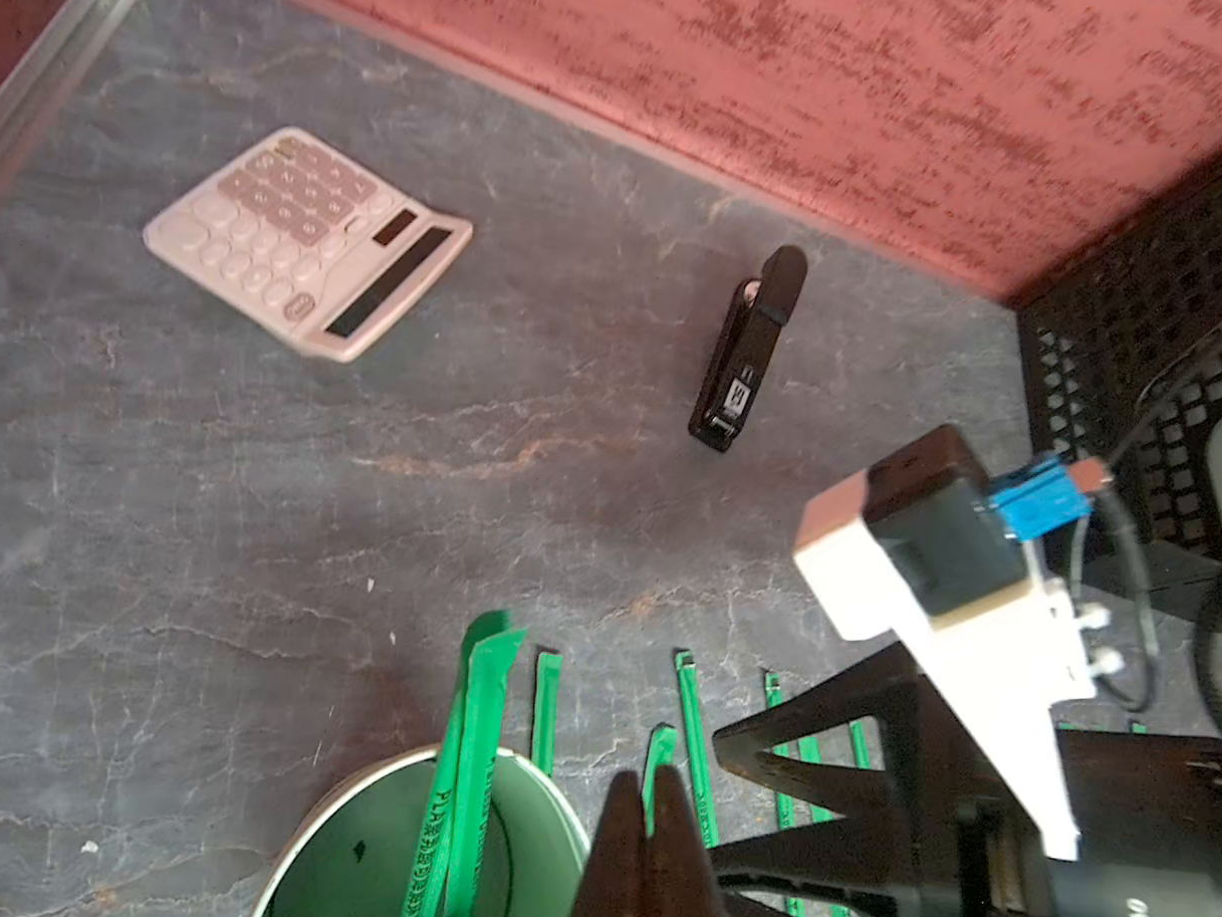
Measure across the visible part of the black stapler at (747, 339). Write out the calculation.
Physical span ≈ 15.0 cm
Edge pixels: (705, 443), (787, 245)
Apparent span = √((787 - 705)² + (443 - 245)²) = 214 px
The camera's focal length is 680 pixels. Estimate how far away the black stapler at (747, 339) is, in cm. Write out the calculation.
Depth = focal length × physical span / apparent span = 680 × 15.0 / 214 = 47.7 cm
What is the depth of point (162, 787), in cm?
29.7
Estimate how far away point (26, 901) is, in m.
0.27
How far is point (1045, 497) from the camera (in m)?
0.15
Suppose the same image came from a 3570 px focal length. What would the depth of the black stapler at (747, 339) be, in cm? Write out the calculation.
Depth = focal length × physical span / apparent span = 3570 × 15.0 / 214 = 250.2 cm
